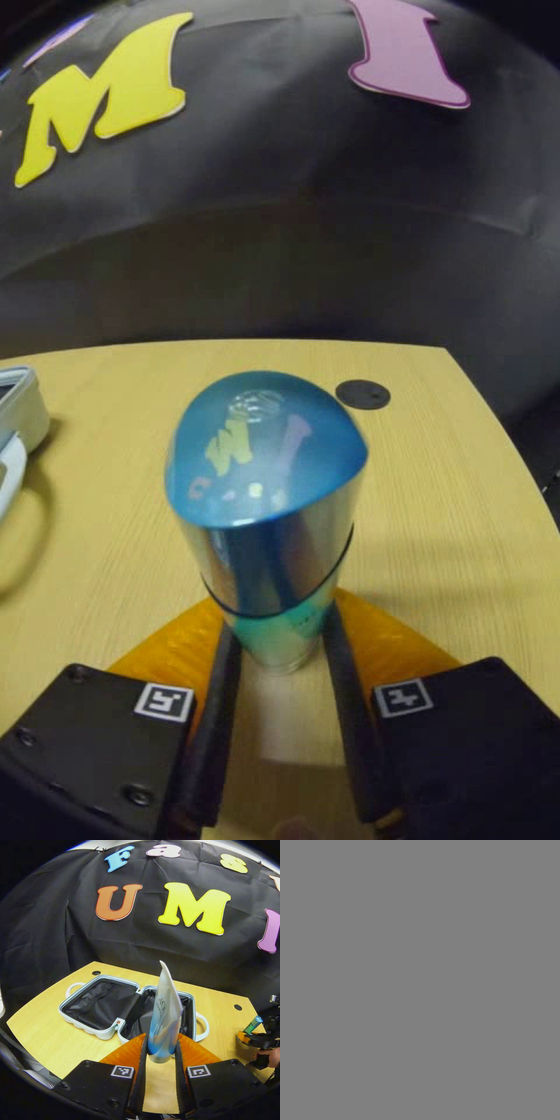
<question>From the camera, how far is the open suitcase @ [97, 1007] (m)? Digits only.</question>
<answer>0.393</answer>
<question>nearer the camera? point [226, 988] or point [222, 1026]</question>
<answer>point [222, 1026]</answer>
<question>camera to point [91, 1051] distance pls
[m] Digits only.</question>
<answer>0.273</answer>
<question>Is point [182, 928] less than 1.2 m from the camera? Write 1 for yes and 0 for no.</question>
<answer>1</answer>
